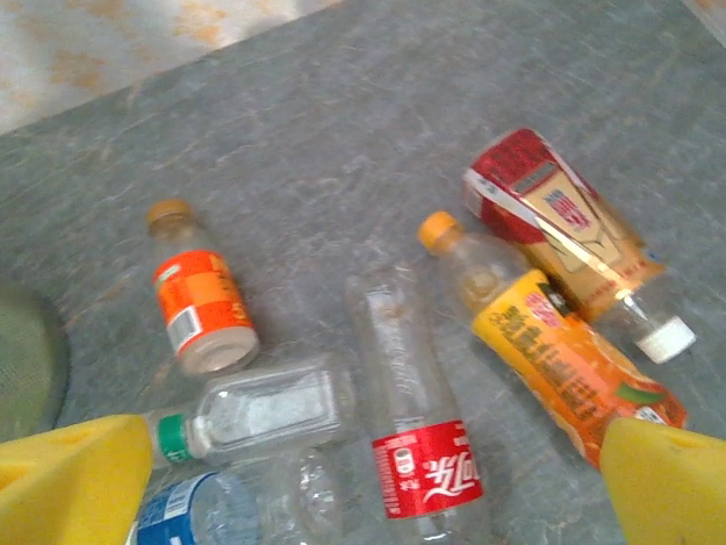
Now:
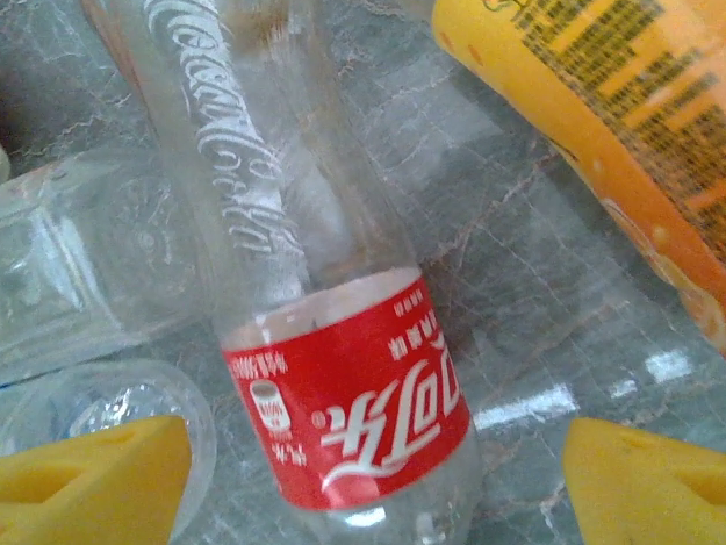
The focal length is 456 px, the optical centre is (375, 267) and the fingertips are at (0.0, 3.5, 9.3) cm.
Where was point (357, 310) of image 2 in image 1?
[442, 422]
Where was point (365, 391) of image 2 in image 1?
[445, 455]
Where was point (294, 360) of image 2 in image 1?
[419, 437]
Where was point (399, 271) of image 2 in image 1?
[456, 413]
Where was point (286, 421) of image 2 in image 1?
[411, 466]
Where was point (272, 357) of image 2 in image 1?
[410, 436]
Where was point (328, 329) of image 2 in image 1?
[432, 427]
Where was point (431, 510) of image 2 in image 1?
[473, 522]
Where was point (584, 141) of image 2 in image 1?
[526, 369]
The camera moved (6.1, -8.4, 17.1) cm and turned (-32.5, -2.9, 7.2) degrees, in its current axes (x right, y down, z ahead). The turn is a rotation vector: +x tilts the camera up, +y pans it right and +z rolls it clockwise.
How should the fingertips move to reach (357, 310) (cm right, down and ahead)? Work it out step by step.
Match in image 1: (442, 422)
Lens distortion: small
Without the rotation = (442, 422) rotated by (32.5, 2.9, -7.2) degrees = (467, 145)
Shift in y = 145 - 310 = -165 px
Pixels from centre = 145 - 267 = -122 px
Depth = (focal length * move down - pixels from centre * move ahead) / shift = (456 * (-8.4) - (-122) * 17.1) / (-165) = (-3830.4 - (-2086.2)) / (-165) = -1744.2 / (-165) = 10.6 cm
Right of the camera = (x - centre x) * depth / focal length = (357 - 375) * 10.6 / 456 = -0.4 cm
Down from the camera = (y - centre y) * depth / focal length = (310 - 267) * 10.6 / 456 = 1.0 cm
From the fingertips = (right, down, depth) - fingertips = (-0.4, 1.0, 10.6) - (0.0, 3.5, 9.3) = (-0.4, -2.5, 1.3) cm
Would the fingertips close on that exact spot? no
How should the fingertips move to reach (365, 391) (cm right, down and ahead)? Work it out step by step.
Match in image 1: (445, 455)
Lens distortion: small
Without the rotation = (445, 455) rotated by (32.5, 2.9, -7.2) degrees = (471, 176)
Shift in y = 176 - 391 = -215 px
Pixels from centre = 176 - 267 = -91 px
Depth = (focal length * move down - pixels from centre * move ahead) / shift = (456 * (-8.4) - (-91) * 17.1) / (-215) = (-3830.4 - (-1556.1)) / (-215) = -2274.3 / (-215) = 10.6 cm
Right of the camera = (x - centre x) * depth / focal length = (365 - 375) * 10.6 / 456 = -0.2 cm
Down from the camera = (y - centre y) * depth / focal length = (391 - 267) * 10.6 / 456 = 2.9 cm
From the fingertips = (right, down, depth) - fingertips = (-0.2, 2.9, 10.6) - (0.0, 3.5, 9.3) = (-0.2, -0.6, 1.3) cm
Would the fingertips close on that exact spot? maybe
